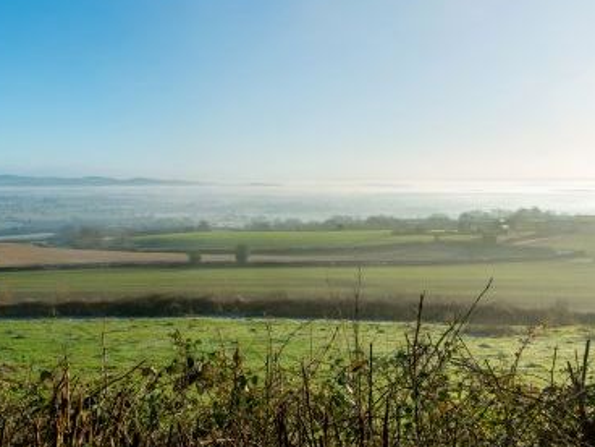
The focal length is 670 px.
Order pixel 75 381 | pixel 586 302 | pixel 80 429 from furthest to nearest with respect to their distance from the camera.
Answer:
pixel 586 302 > pixel 75 381 > pixel 80 429

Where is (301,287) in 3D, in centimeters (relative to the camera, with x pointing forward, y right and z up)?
(5635, 16, -522)

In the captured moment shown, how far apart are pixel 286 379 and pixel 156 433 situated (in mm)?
1658

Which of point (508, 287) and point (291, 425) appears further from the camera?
point (508, 287)

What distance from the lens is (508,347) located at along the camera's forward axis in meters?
30.0

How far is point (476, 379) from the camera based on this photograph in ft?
16.0

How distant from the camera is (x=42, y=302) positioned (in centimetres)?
4665

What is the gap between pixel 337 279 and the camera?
65125mm

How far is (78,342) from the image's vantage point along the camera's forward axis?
30.6m

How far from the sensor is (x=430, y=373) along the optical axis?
4.14 metres

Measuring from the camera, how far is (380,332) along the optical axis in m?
32.1

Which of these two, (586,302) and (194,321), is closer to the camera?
(194,321)

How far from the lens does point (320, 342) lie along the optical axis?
2876cm

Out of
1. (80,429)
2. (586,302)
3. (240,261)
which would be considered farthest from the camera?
(240,261)

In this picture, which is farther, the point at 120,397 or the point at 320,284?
the point at 320,284

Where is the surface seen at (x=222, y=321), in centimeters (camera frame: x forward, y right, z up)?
(4201, -477, -607)

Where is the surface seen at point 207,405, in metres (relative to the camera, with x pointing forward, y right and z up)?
(5.46, -0.74, -1.46)

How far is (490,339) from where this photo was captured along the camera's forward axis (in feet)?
110

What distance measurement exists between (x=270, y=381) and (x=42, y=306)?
45.3m

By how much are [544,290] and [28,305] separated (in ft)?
127

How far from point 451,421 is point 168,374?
252cm

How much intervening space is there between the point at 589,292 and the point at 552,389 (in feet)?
183

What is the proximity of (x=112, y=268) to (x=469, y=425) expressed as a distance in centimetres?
6881
